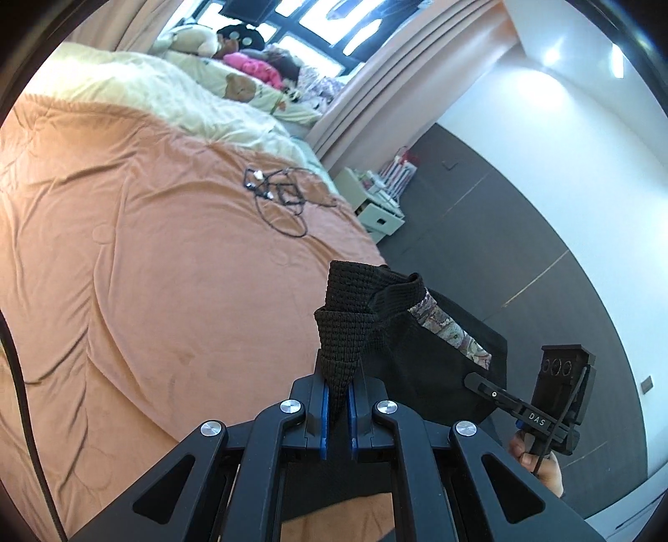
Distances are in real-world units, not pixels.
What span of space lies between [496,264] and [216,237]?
1402mm

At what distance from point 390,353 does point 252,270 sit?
392 millimetres

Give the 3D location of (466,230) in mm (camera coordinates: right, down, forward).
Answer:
(797, -360, 1397)

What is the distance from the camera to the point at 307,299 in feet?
1.776

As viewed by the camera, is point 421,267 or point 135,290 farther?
point 421,267

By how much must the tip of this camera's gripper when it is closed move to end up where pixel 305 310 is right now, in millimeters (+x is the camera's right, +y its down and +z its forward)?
(-59, 7, 384)

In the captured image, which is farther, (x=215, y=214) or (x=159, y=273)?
(x=215, y=214)

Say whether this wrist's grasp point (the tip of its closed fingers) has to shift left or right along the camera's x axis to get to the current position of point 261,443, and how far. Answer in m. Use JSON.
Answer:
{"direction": "left", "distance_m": 0.020}

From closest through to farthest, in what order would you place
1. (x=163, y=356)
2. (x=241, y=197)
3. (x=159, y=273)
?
(x=163, y=356)
(x=159, y=273)
(x=241, y=197)

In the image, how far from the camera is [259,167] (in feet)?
2.373

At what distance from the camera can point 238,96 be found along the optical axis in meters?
1.027

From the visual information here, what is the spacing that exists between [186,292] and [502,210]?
157.0 centimetres

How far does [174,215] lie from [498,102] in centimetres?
199.6

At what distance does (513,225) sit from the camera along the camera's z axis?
1190 mm

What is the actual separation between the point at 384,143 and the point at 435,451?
1.776m

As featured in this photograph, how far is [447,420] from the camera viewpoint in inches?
6.76

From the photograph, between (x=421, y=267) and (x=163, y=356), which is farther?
(x=421, y=267)

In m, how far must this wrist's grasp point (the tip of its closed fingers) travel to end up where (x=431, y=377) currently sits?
0.091

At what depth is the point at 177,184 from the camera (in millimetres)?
483

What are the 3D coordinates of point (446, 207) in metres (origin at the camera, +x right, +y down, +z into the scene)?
(0.714, -0.531, 1.493)

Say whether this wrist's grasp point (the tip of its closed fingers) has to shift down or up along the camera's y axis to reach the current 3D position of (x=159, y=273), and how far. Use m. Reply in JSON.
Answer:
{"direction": "up", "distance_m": 0.061}

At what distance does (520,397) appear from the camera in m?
1.071

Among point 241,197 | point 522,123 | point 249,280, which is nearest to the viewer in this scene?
point 249,280

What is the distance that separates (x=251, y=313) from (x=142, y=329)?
0.193 m

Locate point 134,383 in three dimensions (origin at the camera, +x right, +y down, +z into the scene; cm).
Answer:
(-24.7, 11.5, 23.0)

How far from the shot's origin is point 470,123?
4.360 feet

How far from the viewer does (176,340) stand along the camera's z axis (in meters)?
0.309
